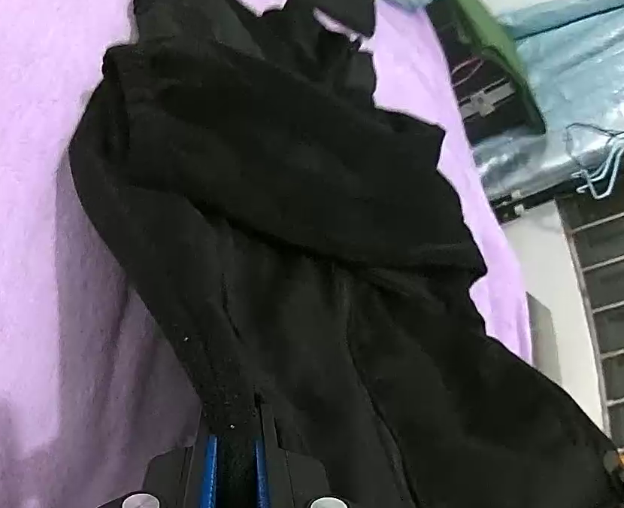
- Which is more close to camera, the point at <510, 299> or the point at <37, 261>? Tell me briefly.
- The closer one is the point at <37, 261>.
- Give an estimate of the distance between the point at <234, 214> and the point at <301, 96>. (Unit: inches) Round it. Tell me briefly.
- It's about 5 inches.
- the depth at the point at <78, 227> in inches? Round it. Tell me briefly.
- Approximately 10 inches.
